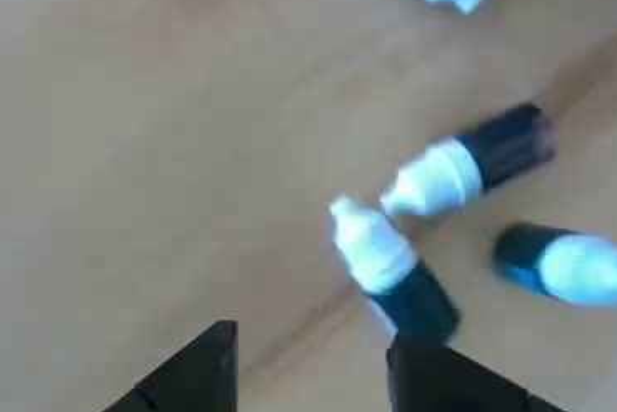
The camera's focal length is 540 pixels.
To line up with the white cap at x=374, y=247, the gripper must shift right.
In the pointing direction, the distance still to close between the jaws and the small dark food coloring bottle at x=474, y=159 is 3 cm.
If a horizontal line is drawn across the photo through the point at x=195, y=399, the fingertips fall above it.
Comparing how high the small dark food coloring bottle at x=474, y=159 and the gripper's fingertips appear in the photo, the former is higher.
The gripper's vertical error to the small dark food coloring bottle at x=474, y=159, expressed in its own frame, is 3 cm up.
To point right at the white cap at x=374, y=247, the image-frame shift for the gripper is up.
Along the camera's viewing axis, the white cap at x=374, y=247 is 13 cm out.
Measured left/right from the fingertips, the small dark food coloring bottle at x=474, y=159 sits 4 cm right.
